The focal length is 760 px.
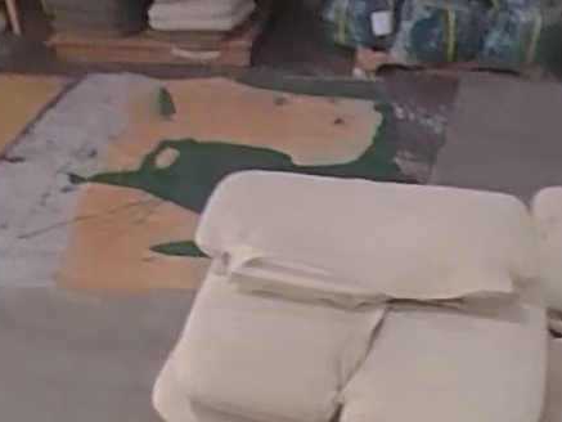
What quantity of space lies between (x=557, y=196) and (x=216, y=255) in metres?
0.858

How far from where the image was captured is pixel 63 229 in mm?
2546

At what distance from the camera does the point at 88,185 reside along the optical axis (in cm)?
269.6

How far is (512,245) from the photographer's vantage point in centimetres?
99.7

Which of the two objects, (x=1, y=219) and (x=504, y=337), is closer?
(x=504, y=337)

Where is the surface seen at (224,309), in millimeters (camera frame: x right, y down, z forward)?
(-71, 123, 952)

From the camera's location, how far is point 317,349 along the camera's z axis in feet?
2.920

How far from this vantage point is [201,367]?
86.5 centimetres

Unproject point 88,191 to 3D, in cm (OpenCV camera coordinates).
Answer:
(-67.9, -7.0, 269.5)

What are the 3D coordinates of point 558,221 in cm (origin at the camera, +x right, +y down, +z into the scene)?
(57.0, 2.2, 154.9)

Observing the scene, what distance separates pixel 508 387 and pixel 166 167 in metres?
2.201

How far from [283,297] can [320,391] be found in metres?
0.174

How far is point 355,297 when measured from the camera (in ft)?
3.199

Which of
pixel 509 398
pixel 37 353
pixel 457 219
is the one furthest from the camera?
pixel 37 353

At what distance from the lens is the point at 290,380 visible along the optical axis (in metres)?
0.845

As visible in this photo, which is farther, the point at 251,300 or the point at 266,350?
the point at 251,300

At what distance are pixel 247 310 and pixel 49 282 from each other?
1.543m

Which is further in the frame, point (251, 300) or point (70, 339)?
point (70, 339)

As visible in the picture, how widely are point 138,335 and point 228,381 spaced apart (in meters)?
1.306

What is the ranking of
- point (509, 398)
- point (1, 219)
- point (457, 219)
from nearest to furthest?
1. point (509, 398)
2. point (457, 219)
3. point (1, 219)

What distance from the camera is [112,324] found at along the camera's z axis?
2120mm

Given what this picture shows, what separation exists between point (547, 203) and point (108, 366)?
1.186 metres

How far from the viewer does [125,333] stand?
6.904 ft
